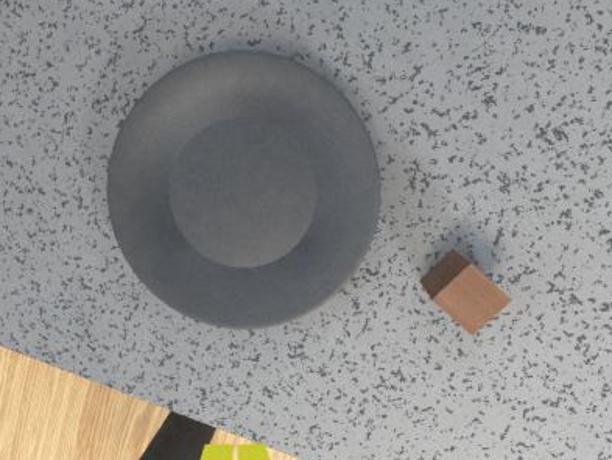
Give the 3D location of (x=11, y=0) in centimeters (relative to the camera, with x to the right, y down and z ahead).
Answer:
(-18.8, -14.6, 30.1)

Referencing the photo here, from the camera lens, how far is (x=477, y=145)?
0.300 m

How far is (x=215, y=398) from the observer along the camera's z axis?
12.99 inches

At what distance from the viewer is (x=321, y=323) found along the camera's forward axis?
0.319m

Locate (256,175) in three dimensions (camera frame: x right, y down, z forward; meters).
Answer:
(-0.031, -0.033, 0.305)

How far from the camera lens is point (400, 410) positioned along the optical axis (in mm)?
324

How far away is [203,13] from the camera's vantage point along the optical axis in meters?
0.297

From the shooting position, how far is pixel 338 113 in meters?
0.285

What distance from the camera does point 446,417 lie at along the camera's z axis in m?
0.323

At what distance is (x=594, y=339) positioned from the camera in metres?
0.312

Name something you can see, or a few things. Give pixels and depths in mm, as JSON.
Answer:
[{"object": "block", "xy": [464, 292], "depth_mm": 270}, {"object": "plate", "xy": [243, 189], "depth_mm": 306}]
